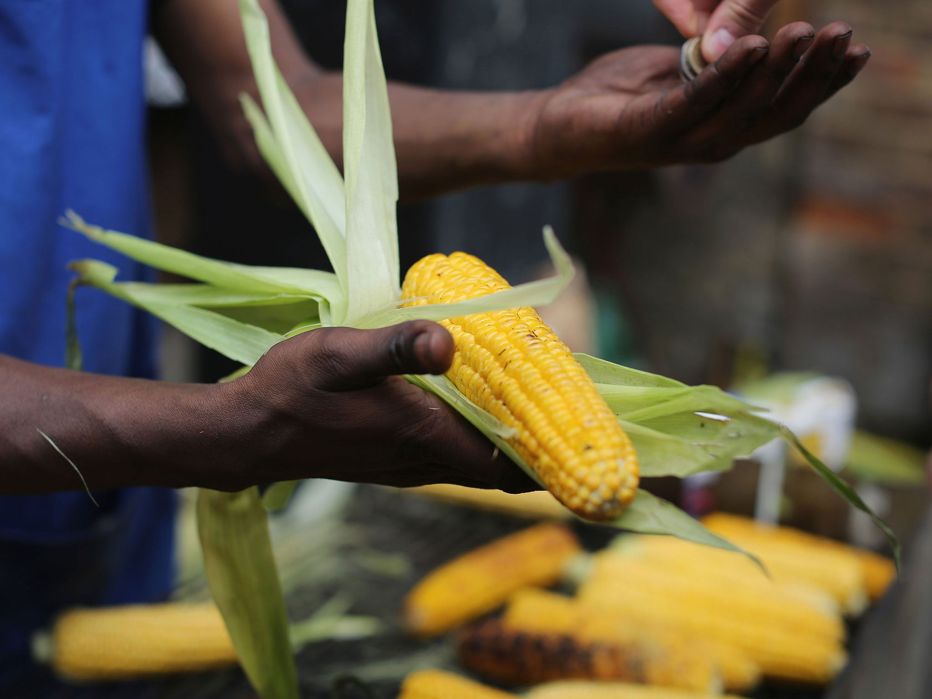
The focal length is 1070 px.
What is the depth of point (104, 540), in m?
0.604
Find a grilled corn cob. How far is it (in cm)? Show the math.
Pixel: (721, 629)
Endpoints: (583, 586), (842, 666)
Size in pixels = sqrt((842 - 583)**2 + (666 - 586)**2) = 271 px
True size ~ 17.0 cm
Distance = focal length * true size / size in pixels = 1070 * 17.0 / 271 = 67.1 cm
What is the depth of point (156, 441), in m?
0.376
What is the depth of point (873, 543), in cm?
81.8
